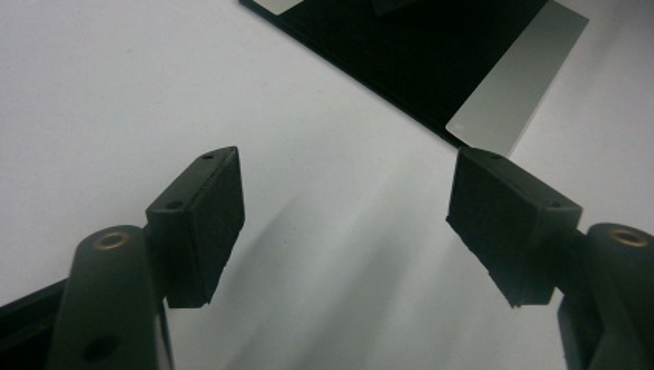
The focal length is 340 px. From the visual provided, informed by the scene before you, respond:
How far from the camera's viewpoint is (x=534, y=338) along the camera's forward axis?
0.117 meters

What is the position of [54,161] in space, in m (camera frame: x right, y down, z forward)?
(-0.100, -0.009, 0.122)

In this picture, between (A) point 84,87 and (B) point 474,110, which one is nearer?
(A) point 84,87

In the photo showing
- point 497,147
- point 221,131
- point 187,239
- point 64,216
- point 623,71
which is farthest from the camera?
point 623,71

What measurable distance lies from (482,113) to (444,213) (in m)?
0.066

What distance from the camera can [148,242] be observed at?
67mm

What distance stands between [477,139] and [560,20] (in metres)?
0.144

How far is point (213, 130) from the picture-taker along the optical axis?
0.457 feet

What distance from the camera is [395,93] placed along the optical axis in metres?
0.165

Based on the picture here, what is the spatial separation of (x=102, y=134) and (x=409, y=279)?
130 mm

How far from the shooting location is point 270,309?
0.108 m

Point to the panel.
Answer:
[432,54]

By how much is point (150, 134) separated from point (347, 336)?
0.351 feet

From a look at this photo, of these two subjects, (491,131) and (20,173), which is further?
(491,131)

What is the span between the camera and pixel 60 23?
156mm

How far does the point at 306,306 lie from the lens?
11.0 cm

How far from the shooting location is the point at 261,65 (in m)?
0.163

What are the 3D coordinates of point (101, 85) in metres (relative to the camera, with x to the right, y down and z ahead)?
(-0.097, -0.043, 0.142)
